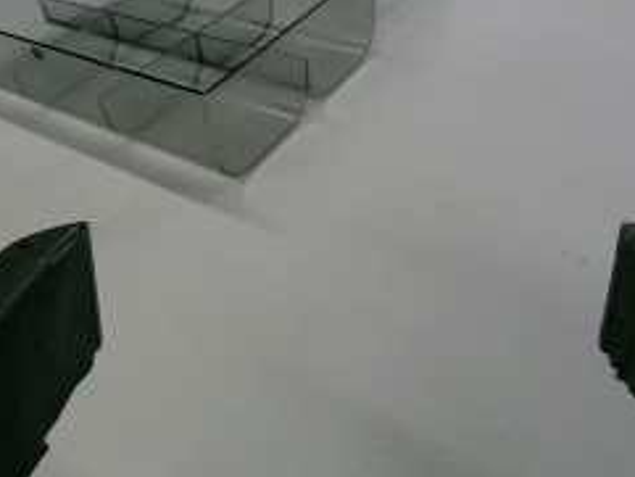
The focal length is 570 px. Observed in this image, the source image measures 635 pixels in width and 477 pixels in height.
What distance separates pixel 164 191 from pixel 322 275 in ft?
0.252

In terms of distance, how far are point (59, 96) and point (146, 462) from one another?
0.170 metres

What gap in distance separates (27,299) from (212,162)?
0.493ft

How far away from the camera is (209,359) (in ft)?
0.555

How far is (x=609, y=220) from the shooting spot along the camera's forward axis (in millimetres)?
197

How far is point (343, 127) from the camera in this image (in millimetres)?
243

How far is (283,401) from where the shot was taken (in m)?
0.158

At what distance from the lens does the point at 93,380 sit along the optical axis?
166mm

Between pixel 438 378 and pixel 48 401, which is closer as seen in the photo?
pixel 48 401

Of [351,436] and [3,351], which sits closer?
[3,351]

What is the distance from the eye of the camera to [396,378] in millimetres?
161

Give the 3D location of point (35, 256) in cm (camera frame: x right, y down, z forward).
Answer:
(-3.8, 0.2, 7.5)

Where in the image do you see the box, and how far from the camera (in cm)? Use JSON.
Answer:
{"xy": [162, 38], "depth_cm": 28.2}

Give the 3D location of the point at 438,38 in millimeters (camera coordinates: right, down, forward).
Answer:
(62, -103, 291)

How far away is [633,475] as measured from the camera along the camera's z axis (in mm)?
140

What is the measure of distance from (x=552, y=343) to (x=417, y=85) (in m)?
0.140

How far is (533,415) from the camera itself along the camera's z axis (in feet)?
0.497

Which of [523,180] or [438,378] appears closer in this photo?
[438,378]
